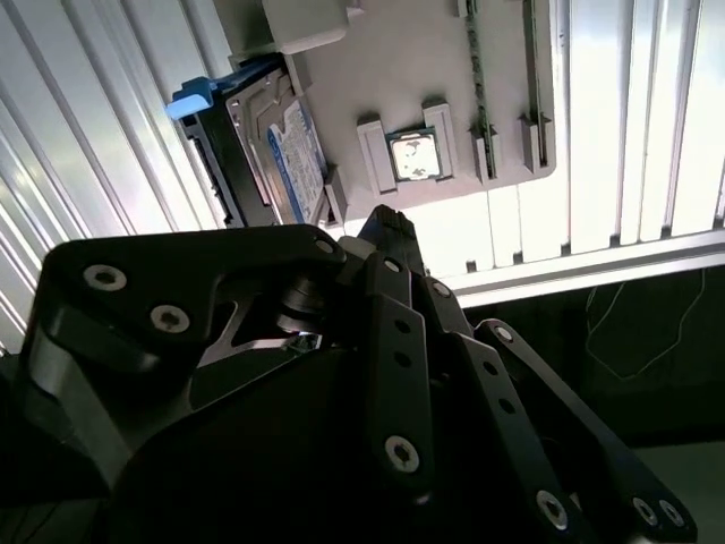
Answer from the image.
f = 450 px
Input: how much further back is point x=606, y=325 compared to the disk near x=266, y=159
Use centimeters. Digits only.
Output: 119.7
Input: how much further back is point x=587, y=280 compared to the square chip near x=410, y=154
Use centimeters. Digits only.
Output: 6.4
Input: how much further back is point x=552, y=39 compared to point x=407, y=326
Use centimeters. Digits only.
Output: 19.9
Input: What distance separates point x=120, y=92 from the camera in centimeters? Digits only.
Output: 32.6
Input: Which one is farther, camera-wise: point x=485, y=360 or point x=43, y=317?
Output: point x=485, y=360
